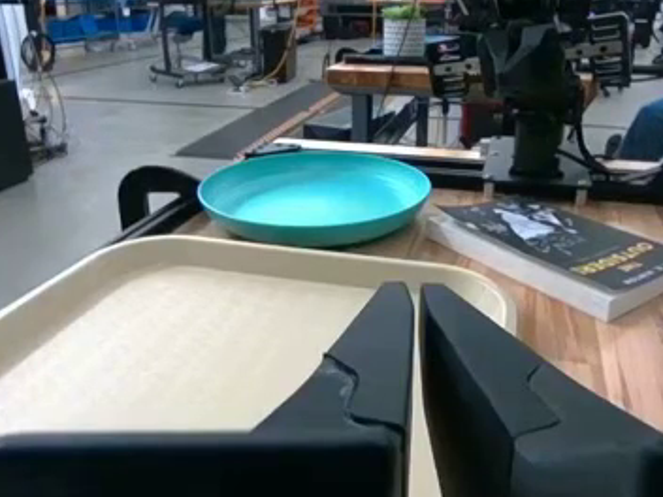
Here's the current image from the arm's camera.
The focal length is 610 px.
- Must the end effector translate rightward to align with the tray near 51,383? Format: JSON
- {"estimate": false}
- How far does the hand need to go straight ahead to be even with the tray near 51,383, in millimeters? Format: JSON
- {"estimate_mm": 234}
